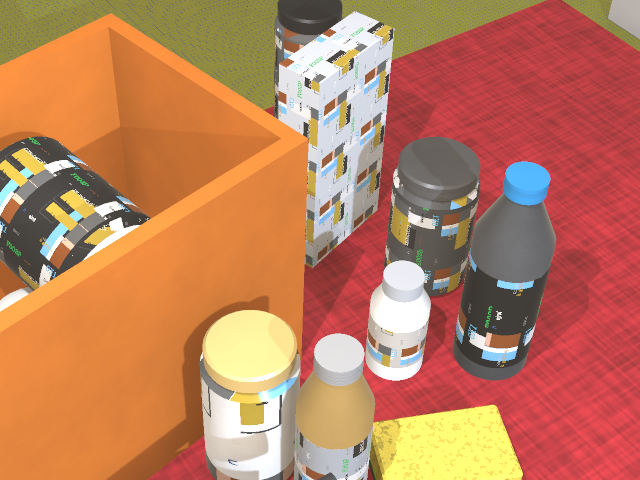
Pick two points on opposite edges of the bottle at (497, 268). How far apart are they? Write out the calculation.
True size ≈ 5.6 cm
Opposite edges: (468, 261), (546, 280)
Size in pixels = √((546 − 468)² + (280 − 261)²) = 80 px
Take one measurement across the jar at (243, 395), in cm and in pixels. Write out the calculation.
True size ≈ 6.0 cm
Opposite edges: (202, 395), (296, 395)
Size in pixels = 296 − 202 = 94 px
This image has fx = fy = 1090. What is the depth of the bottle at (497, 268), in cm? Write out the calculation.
Distance = focal length × true size ÷ size in pixels = 1090 × 5.6 ÷ 80 = 76.3 cm
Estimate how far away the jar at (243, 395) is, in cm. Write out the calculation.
Distance = focal length × true size ÷ size in pixels = 1090 × 6.0 ÷ 94 = 69.6 cm
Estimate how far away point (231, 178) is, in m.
0.67
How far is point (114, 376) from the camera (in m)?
0.67
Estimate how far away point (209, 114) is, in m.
0.74
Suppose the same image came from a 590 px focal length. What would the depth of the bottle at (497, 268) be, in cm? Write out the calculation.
Distance = focal length × true size ÷ size in pixels = 590 × 5.6 ÷ 80 = 41.3 cm
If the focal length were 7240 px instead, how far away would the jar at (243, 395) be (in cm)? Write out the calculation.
Distance = focal length × true size ÷ size in pixels = 7240 × 6.0 ÷ 94 = 462.1 cm
